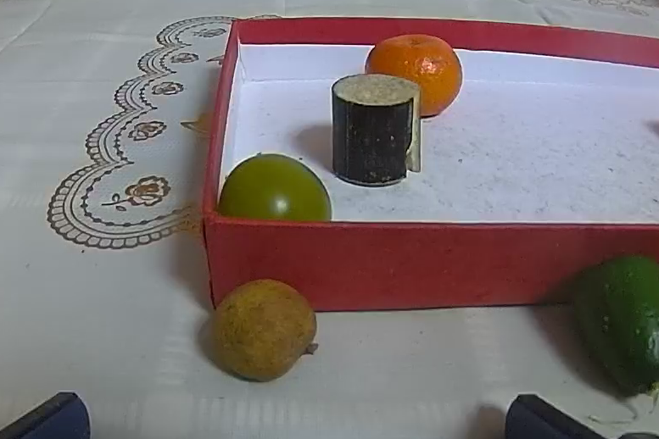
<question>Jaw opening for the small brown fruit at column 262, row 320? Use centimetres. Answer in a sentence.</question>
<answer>The width across the small brown fruit at column 262, row 320 works out to 2.8 centimetres.</answer>
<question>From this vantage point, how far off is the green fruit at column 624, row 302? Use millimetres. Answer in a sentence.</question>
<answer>The distance between the lens and the green fruit at column 624, row 302 is 160 millimetres.</answer>
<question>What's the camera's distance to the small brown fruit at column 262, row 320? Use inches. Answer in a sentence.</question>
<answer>In camera coordinates, the small brown fruit at column 262, row 320 has a depth of 6.3 inches.</answer>
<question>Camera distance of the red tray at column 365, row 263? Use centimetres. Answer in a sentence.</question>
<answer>In camera coordinates, the red tray at column 365, row 263 has a depth of 17.6 centimetres.</answer>
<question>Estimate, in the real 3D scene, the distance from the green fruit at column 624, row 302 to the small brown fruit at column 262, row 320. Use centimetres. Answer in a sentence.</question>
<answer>A string stretched from the green fruit at column 624, row 302 to the small brown fruit at column 262, row 320 would measure 10.0 centimetres.</answer>
